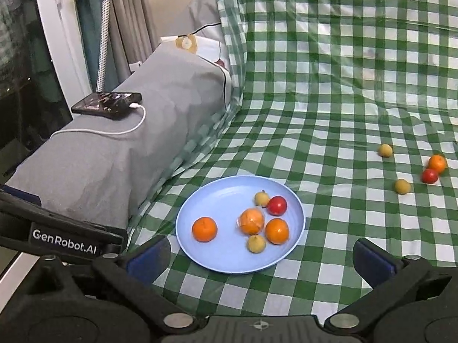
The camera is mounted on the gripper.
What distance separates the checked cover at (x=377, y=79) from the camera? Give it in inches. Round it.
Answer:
27 in
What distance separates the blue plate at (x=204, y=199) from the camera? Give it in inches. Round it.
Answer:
19 in
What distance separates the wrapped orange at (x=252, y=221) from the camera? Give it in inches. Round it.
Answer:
16 in
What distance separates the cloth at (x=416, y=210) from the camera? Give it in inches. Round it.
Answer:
17 in
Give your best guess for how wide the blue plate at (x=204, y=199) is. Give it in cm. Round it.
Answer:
20 cm
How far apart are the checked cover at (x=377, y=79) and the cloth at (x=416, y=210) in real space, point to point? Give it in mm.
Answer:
403 mm
